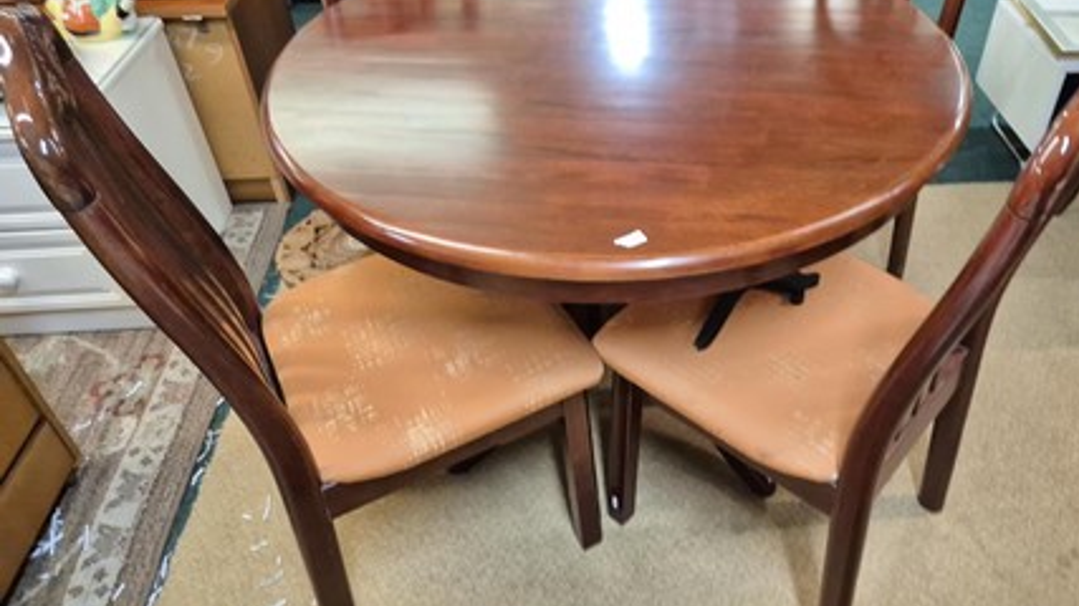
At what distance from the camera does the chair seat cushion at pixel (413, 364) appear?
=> 1.24 meters.
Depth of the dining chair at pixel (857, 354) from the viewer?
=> 1.25 meters.
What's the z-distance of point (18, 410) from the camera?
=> 1.44 meters.
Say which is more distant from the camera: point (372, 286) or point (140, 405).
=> Point (140, 405).
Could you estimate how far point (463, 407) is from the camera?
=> 1.20 meters.
